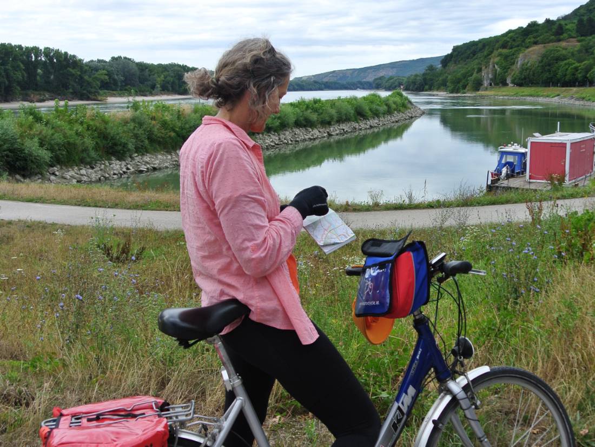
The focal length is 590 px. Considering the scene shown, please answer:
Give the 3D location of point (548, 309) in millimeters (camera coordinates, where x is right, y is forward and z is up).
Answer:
(1714, 4066, -586)

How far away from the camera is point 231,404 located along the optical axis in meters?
2.18

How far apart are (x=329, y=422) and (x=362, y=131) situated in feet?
226

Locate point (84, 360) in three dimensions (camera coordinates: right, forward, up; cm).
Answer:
(-132, 367, -84)

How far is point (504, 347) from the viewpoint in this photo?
375 centimetres

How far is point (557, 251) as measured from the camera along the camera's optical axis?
19.3ft

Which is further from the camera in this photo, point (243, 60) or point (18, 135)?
point (18, 135)

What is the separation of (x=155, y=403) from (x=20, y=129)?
34.6 m

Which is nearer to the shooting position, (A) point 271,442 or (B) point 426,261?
(B) point 426,261

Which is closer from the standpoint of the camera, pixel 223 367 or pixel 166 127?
pixel 223 367

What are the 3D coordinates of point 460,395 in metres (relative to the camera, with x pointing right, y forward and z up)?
(0.60, 2.20, -0.64)

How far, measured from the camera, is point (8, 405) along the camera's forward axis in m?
3.27

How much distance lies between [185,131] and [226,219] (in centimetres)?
4589

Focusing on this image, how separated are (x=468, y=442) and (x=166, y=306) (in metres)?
3.42

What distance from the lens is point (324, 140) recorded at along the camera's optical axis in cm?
5891

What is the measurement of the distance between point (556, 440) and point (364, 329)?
1016 mm

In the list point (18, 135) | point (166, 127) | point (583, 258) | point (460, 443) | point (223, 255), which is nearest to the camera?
point (223, 255)

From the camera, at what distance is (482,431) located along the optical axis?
2295 mm

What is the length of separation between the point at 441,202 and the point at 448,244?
636 centimetres

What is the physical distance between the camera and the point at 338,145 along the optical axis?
173 feet

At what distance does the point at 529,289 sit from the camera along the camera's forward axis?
4684mm

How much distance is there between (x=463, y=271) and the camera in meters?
2.15

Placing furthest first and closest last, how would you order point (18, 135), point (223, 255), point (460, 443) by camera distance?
1. point (18, 135)
2. point (460, 443)
3. point (223, 255)
